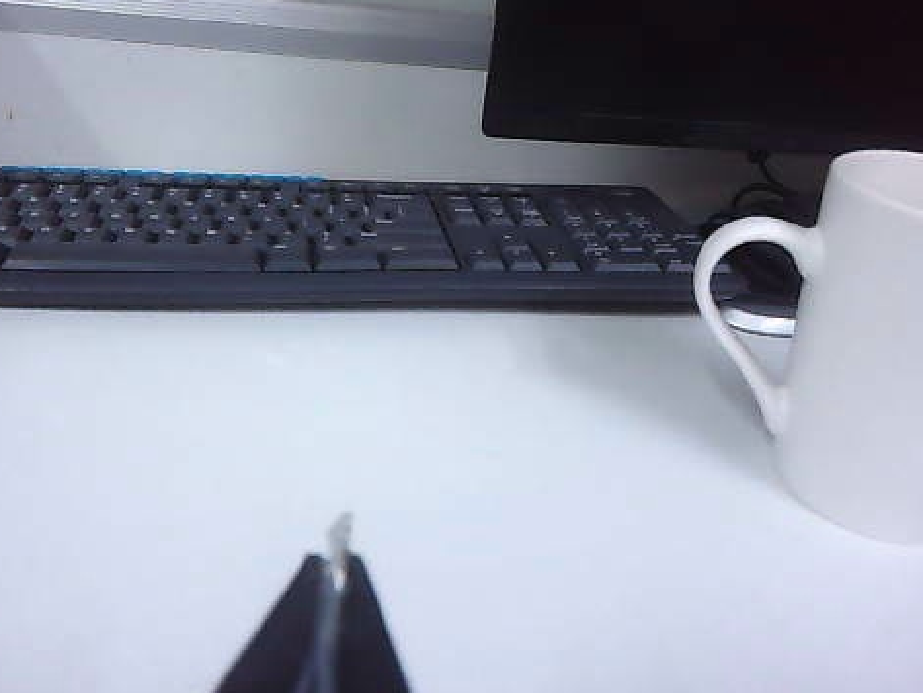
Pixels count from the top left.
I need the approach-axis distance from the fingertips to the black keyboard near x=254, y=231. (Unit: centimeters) 32.9cm
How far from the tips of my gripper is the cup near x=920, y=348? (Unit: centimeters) 25.5cm
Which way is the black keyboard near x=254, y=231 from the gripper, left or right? left
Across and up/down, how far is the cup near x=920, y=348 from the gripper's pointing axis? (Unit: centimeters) 16.7cm right, 9.3cm down
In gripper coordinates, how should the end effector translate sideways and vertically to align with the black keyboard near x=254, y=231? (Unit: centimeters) 8.0cm left, 13.9cm down
